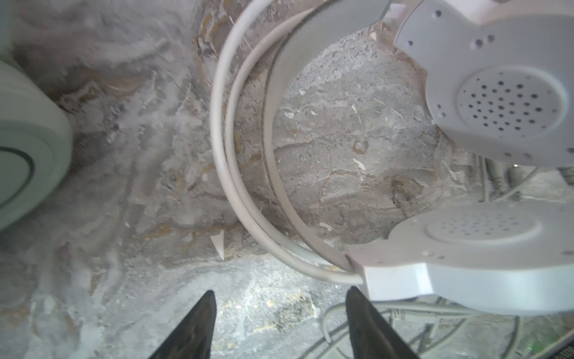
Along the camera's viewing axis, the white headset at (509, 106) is 12 cm out.
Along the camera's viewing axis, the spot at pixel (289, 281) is 16 cm out.
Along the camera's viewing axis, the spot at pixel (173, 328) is 7 cm out.
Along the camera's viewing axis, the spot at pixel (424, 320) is 18 cm out.
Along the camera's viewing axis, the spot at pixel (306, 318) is 16 cm out.
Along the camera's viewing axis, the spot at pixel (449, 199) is 18 cm out.
